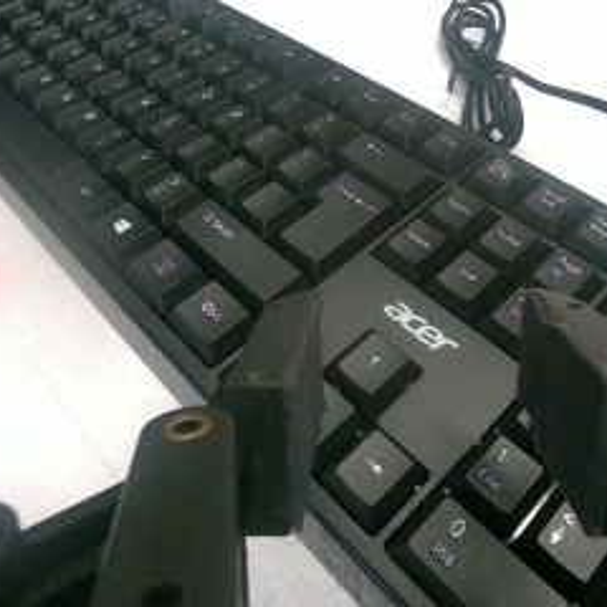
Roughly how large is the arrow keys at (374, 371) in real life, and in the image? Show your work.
Real span: about 1.8 cm
Edge pixels: (348, 398), (396, 350)
Apparent span = sqrt((396 - 348)^2 + (398 - 350)^2) = 68 px
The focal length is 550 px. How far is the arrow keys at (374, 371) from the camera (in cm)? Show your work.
Distance from the camera = focal length * real span / apparent span = 550 * 1.8 / 68 = 14.6 cm
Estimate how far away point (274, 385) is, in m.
0.07
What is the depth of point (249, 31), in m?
0.24
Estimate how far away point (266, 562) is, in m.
0.13
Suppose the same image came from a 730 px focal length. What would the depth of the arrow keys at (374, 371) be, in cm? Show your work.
Distance from the camera = focal length * real span / apparent span = 730 * 1.8 / 68 = 19.3 cm
